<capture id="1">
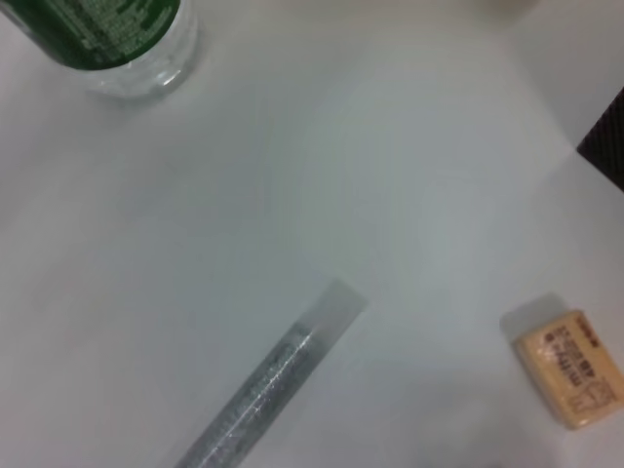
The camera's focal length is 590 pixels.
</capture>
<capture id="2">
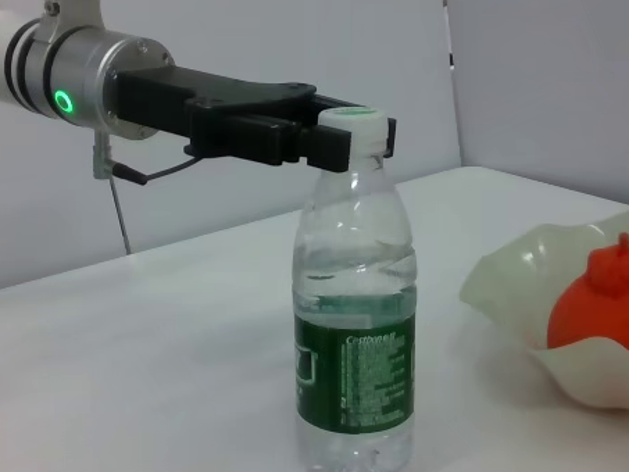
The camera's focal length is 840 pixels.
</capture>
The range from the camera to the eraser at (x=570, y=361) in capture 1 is 183 mm.
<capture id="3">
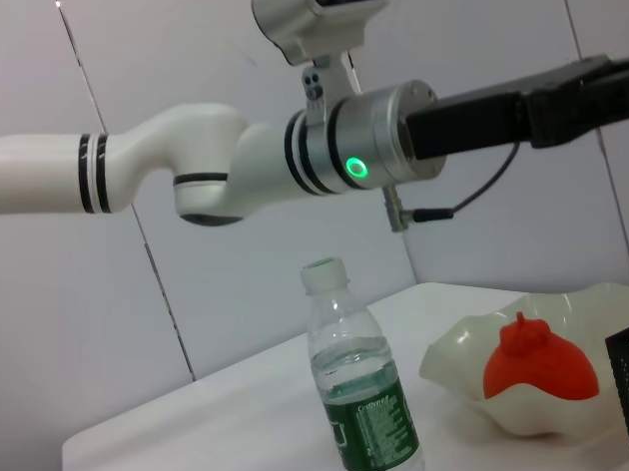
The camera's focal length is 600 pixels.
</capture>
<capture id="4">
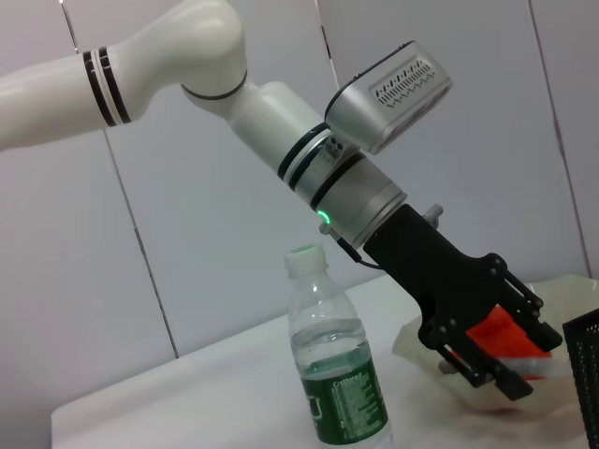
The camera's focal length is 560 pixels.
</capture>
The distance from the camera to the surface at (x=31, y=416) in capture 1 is 211 mm.
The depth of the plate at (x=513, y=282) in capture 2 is 526 mm.
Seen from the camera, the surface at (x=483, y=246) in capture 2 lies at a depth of 719 mm.
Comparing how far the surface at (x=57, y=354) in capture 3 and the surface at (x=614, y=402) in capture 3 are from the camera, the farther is the surface at (x=57, y=354) in capture 3.
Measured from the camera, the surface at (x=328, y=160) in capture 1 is 223 mm away.
